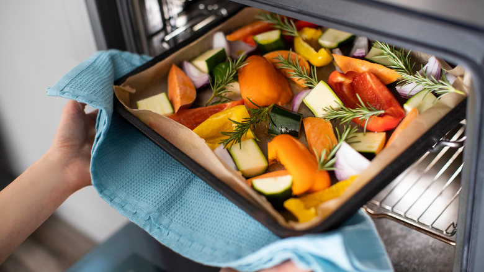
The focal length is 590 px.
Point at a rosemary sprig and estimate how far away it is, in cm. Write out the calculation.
Location: (412, 77)
Edges: (375, 45), (463, 94)
Apparent size = sqrt((463 - 375)^2 + (94 - 45)^2) = 101 px
Physical size: about 14.3 cm
Depth = focal length * physical size / apparent size = 590 * 14.3 / 101 = 83.5 cm
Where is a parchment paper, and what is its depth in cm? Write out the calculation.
Location: (231, 176)
Edges: (116, 97), (449, 129)
Apparent size = sqrt((449 - 116)^2 + (129 - 97)^2) = 335 px
Physical size: about 44.8 cm
Depth = focal length * physical size / apparent size = 590 * 44.8 / 335 = 78.9 cm
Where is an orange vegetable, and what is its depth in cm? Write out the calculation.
Location: (366, 68)
Edges: (333, 58), (399, 77)
Apparent size = sqrt((399 - 333)^2 + (77 - 58)^2) = 69 px
Physical size: about 10.1 cm
Depth = focal length * physical size / apparent size = 590 * 10.1 / 69 = 86.4 cm
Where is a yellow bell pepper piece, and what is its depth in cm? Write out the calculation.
Location: (221, 125)
Edges: (200, 136), (248, 112)
Apparent size = sqrt((248 - 200)^2 + (136 - 112)^2) = 54 px
Physical size: about 7.6 cm
Depth = focal length * physical size / apparent size = 590 * 7.6 / 54 = 83.0 cm
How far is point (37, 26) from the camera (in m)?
1.040
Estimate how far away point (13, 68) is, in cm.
113.5
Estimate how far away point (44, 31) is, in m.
1.045
